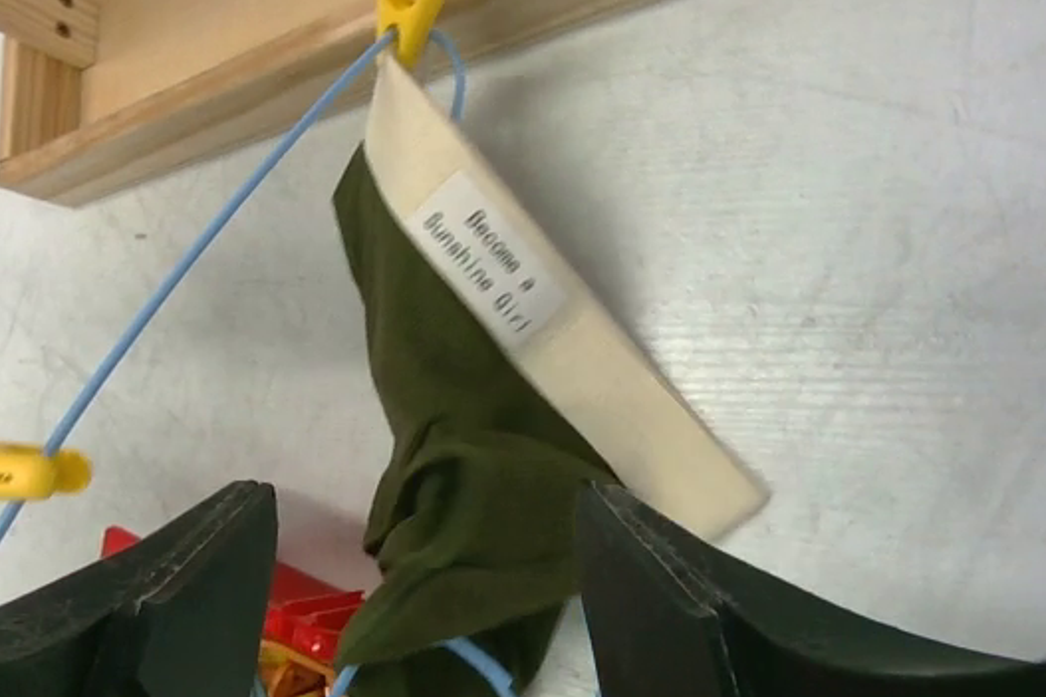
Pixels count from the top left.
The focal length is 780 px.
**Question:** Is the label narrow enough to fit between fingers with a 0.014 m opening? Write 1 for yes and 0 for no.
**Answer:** 0

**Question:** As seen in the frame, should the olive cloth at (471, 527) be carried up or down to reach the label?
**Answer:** up

